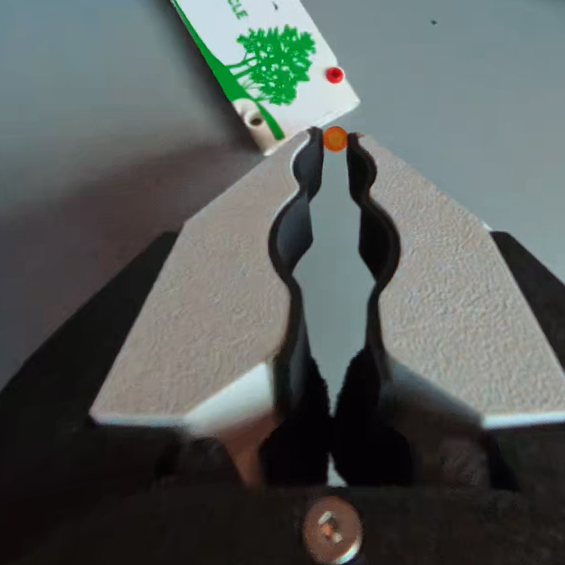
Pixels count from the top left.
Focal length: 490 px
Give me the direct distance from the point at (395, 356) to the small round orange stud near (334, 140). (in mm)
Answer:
84
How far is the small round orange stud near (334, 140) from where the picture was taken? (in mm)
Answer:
139
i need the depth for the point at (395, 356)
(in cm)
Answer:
7.3
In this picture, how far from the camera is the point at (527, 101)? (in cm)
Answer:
16.4
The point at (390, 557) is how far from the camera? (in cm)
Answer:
5.3
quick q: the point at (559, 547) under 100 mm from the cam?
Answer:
yes
